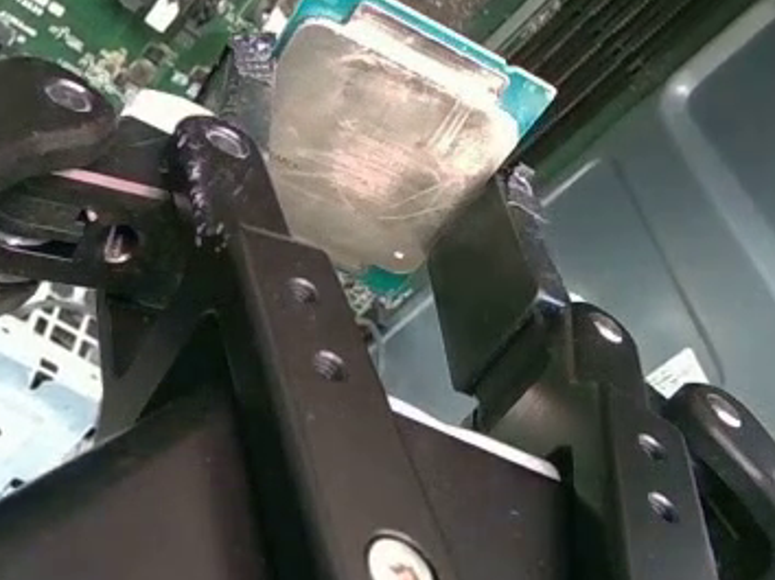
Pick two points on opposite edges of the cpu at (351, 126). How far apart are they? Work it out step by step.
Physical span ~ 3.9 cm
Edges: (272, 82), (469, 192)
Span in pixels = sqrt((469 - 272)**2 + (192 - 82)**2) = 226 px
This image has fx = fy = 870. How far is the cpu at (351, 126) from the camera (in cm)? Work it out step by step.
Distance = focal length * physical span / span in pixels = 870 * 3.9 / 226 = 15.0 cm
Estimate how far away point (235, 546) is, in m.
0.066
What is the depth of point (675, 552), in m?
0.080
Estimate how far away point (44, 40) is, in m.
0.292
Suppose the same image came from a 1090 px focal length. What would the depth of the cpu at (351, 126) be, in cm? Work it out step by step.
Distance = focal length * physical span / span in pixels = 1090 * 3.9 / 226 = 18.8 cm
